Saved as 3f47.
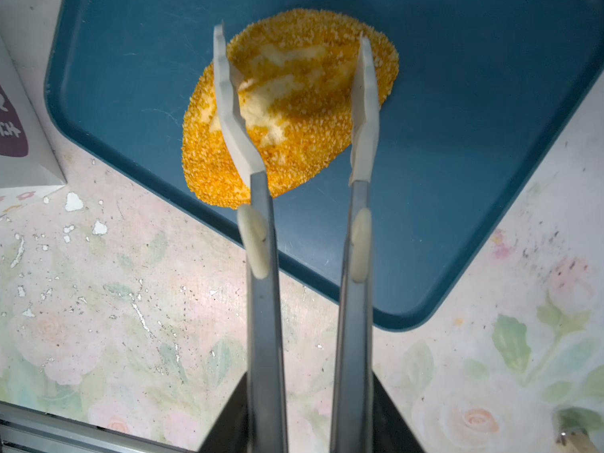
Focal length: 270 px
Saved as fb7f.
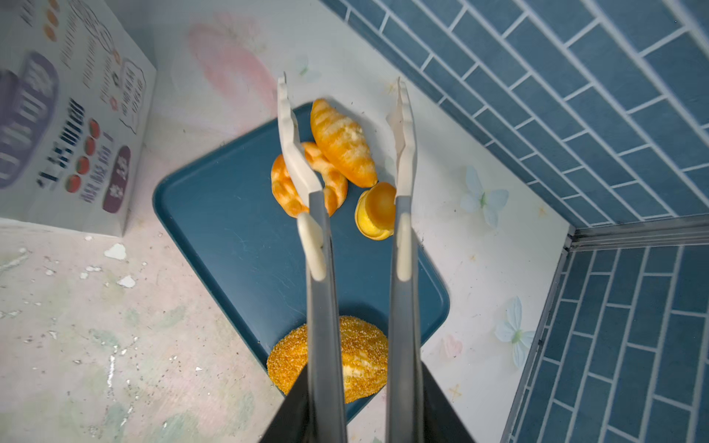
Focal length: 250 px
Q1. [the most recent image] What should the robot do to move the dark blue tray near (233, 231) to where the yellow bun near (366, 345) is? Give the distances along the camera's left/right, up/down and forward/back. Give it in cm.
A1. Right: 17.5 centimetres, down: 13.1 centimetres, back: 2.2 centimetres.

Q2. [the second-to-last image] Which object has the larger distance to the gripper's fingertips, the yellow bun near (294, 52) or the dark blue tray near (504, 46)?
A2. The dark blue tray.

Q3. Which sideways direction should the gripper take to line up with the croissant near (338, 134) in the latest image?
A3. Left.

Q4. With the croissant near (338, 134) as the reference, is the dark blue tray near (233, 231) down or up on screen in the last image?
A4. Down.

